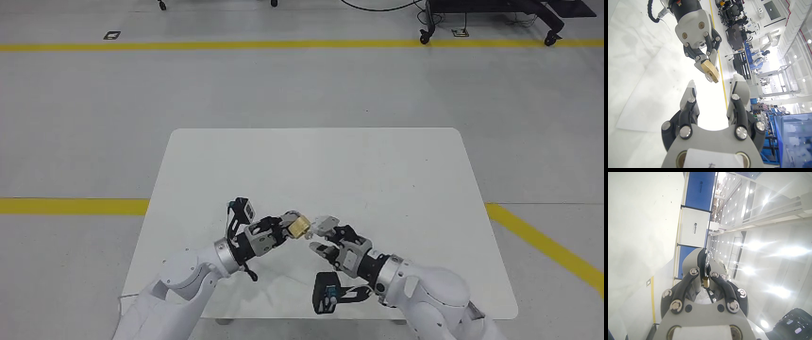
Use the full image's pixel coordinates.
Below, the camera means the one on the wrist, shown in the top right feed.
closest to cam between the spot at column 672, row 102 and the spot at column 775, row 147?
The closer one is the spot at column 672, row 102.

Out of the padlock at column 710, row 69 and the spot at column 642, row 87, which is closer in?
The padlock at column 710, row 69 sits closer.

What is the depth separation between the spot at column 705, row 96 and the spot at column 724, row 7, the farther of the two, in inches?
About 121.6 inches further away.

is the camera less than 15 inches away from the spot at column 665, row 12
Yes

Depth reading at the spot at column 701, row 25, in inches?
5.2 inches from the camera.

How far from the padlock at column 710, row 69 is the spot at column 775, row 147, in inches?
Roughly 99.7 inches.

I need the actual distance from the spot at column 665, row 12 to the spot at column 642, row 87, not the on-screen one. In inches, please.
About 8.0 inches, straight-line.

